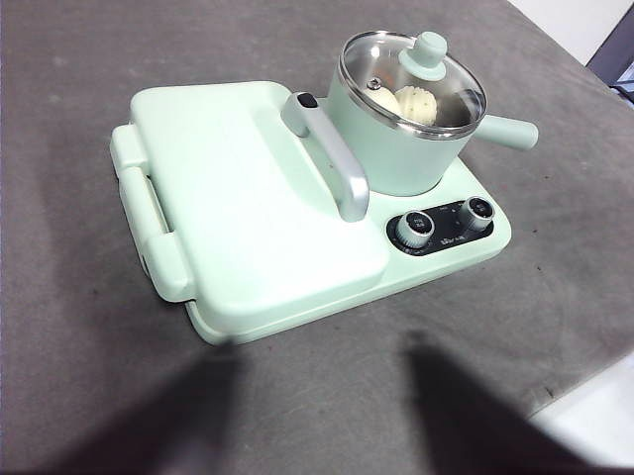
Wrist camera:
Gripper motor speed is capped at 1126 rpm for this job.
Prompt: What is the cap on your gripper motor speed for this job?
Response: 1126 rpm

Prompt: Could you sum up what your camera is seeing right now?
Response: A pale mint-green cooking appliance with a flat closed lid and a small glass-lidded pot sits on a dark grey surface, with blurry dark shapes along the bottom edge.

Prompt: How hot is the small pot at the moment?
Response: I can't tell its temperature from a picture.

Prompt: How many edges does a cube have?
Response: A cube has twelve edges.

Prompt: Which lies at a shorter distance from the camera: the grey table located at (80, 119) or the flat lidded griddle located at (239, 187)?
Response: The flat lidded griddle

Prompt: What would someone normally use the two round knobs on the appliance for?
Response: They are normally turned to adjust the appliance's settings, such as heat or time.

